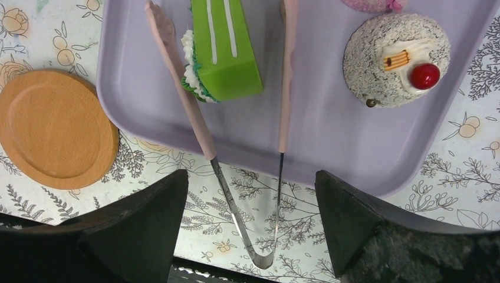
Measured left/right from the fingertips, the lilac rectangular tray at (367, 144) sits 8.1 centimeters to the right.
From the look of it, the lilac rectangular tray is 17.7 centimeters from the camera.
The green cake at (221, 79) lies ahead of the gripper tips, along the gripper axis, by 2.8 centimeters.
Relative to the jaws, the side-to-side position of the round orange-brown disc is 14.1 centimeters to the left.
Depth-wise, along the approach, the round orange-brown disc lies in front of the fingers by 4.4 centimeters.
